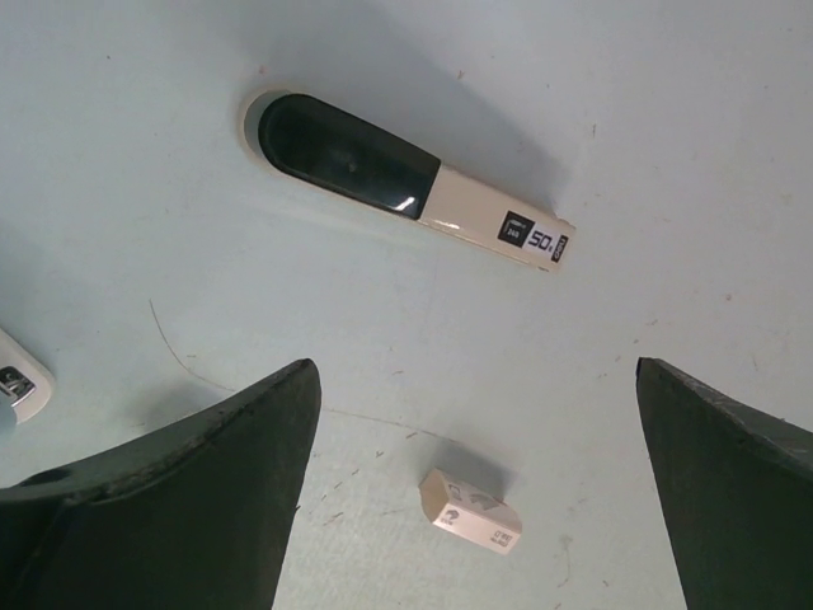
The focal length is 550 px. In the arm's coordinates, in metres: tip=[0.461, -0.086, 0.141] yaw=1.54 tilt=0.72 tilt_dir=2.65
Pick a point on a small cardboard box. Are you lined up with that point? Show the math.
Small cardboard box: at (463, 508)
Where the gripper would land if lowered straight down: (384, 282)
Gap right in the image ≈ 0.029 m
Gap up in the image ≈ -0.115 m
Image right, in the arm's axes = (cos(yaw), sin(yaw)) = (cos(1.54), sin(1.54)) = (0.031, 1.000)
Image up, in the arm's axes = (-sin(yaw), cos(yaw)) = (-1.000, 0.031)
Move = gap right × image right + gap up × image up = 0.029 × (0.031, 1.000) + (-0.115) × (-1.000, 0.031) = (0.116, 0.025) m
Goal = tip + move = (0.461, -0.086) + (0.116, 0.025) = (0.577, -0.061) m
Distance to move = √(0.116² + 0.025²) = 0.119 m
Lined up (within 0.02 m)? 0.119 ≥ 0.02, so no
